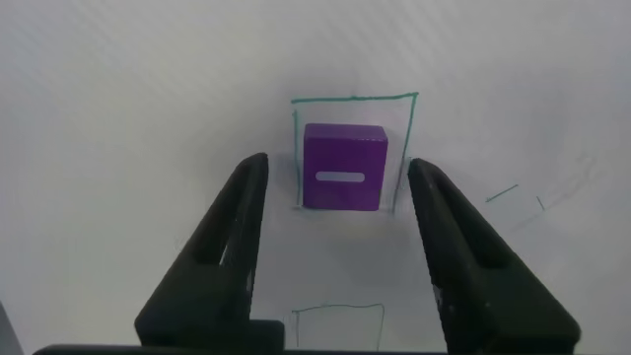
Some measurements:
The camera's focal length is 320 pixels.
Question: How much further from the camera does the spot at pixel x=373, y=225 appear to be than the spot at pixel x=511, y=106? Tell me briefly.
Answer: Estimated 2.7 cm.

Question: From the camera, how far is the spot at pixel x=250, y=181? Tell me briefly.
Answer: The camera is 11.0 cm from the spot at pixel x=250, y=181.

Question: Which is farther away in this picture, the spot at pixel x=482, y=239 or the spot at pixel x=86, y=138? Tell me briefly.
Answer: The spot at pixel x=86, y=138 is further.

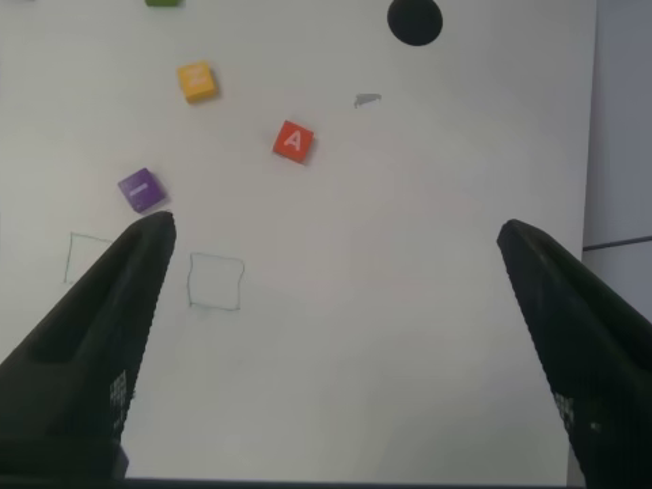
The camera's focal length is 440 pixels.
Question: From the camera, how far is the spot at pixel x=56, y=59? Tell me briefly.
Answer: The camera is 40.6 cm from the spot at pixel x=56, y=59.

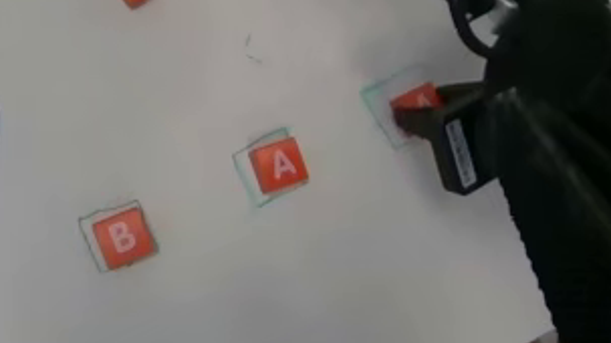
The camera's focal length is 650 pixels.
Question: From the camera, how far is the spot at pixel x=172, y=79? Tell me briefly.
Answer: The camera is 42.9 cm from the spot at pixel x=172, y=79.

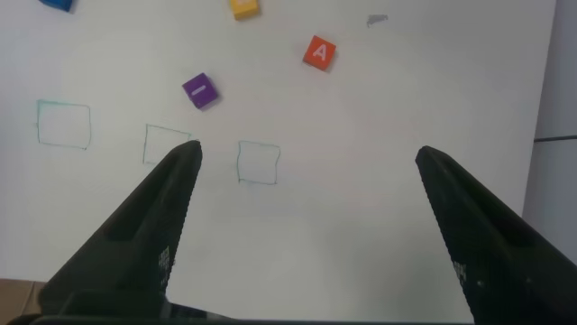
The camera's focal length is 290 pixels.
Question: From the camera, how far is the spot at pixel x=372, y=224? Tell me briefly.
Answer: The camera is 37.4 cm from the spot at pixel x=372, y=224.

